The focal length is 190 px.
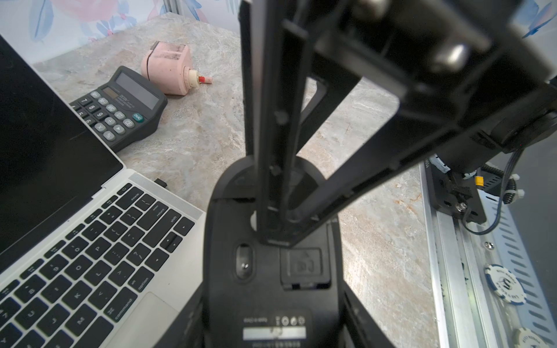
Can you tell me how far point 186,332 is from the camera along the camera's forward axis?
62mm

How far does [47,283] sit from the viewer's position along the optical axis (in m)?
0.17

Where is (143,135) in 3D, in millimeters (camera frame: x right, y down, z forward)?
(-194, -57, 289)

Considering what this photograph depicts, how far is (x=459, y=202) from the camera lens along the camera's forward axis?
11.16 inches

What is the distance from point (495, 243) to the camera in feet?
0.85

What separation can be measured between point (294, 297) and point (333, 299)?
14 millimetres

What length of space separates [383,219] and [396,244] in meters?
0.03

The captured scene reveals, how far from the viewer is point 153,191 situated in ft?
0.79

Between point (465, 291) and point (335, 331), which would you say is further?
point (465, 291)

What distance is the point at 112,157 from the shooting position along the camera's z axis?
241 mm

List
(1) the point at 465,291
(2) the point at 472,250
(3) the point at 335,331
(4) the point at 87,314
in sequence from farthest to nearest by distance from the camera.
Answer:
1. (2) the point at 472,250
2. (1) the point at 465,291
3. (4) the point at 87,314
4. (3) the point at 335,331

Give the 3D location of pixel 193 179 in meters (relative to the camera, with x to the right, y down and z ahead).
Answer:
(-0.109, 0.003, 0.263)

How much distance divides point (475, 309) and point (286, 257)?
10.95 inches

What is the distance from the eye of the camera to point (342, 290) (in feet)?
0.24

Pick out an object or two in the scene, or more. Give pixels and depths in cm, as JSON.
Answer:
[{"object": "black mouse", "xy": [271, 286], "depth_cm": 7.0}, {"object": "black calculator", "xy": [120, 108], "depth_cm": 29.0}, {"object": "tiny dark stub", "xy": [161, 182], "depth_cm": 24.9}]

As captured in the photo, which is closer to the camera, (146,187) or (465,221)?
(146,187)

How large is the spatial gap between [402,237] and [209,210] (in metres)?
0.27

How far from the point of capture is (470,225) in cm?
27.0
